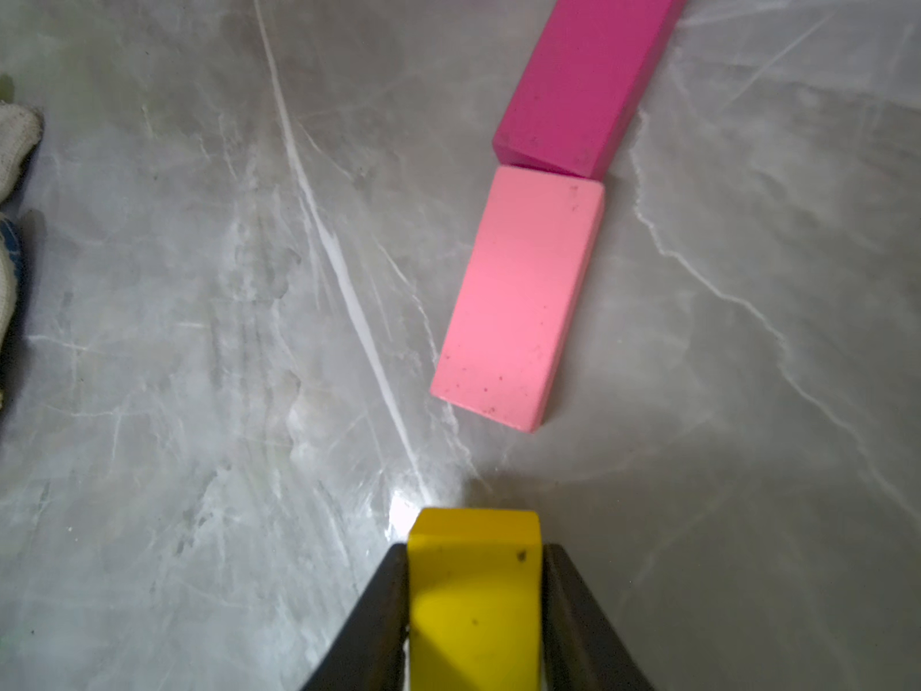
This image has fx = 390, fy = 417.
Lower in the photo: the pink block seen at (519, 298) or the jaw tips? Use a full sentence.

The jaw tips are lower in the photo.

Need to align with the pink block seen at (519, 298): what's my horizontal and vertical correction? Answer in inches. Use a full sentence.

Pointing the fingers straight at the pink block seen at (519, 298) calls for a shift of 0.4 in to the right and 2.1 in up.

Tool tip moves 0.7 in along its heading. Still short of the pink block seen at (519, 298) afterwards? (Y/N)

Y

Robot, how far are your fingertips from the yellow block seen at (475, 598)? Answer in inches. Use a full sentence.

The yellow block seen at (475, 598) is located 0.5 in from the end effector's fingertips.

